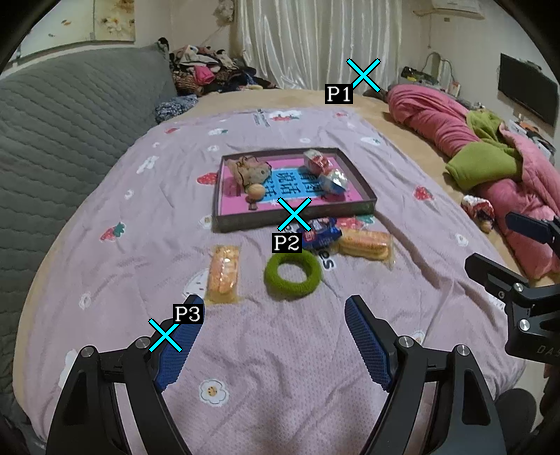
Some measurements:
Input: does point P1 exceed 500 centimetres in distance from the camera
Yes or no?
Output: no
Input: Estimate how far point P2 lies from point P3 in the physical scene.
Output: I get 31.9 centimetres.
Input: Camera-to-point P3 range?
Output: Around 7.7 centimetres.
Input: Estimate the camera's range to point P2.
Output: Roughly 37.5 centimetres.
